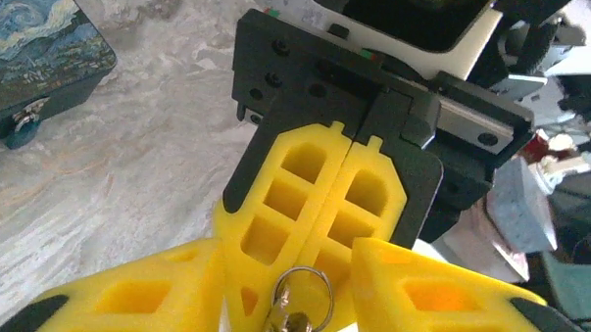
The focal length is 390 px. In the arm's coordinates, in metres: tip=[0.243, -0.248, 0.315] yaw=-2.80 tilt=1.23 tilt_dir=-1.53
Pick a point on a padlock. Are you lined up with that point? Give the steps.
Padlock: pixel (292, 329)
Going straight down, the gripper lands at: (277, 263)
Gap right in the picture ~ 0.004 m
Gap up in the picture ~ -0.014 m
Picture right, in the arm's axes = (cos(yaw), sin(yaw)) = (cos(-2.80), sin(-2.80)) = (-0.942, -0.335)
Picture up, in the arm's axes = (-sin(yaw), cos(yaw)) = (0.335, -0.942)
Move = gap right * picture right + gap up * picture up = 0.004 * (-0.942, -0.335) + (-0.014) * (0.335, -0.942) = (-0.008, 0.012) m
New position = tip + move = (0.243, -0.248) + (-0.008, 0.012) = (0.235, -0.236) m
Length of the move = sqrt((-0.008)**2 + 0.012**2) = 0.014 m
Lined up (within 0.02 m)? 0.014 < 0.02, so yes
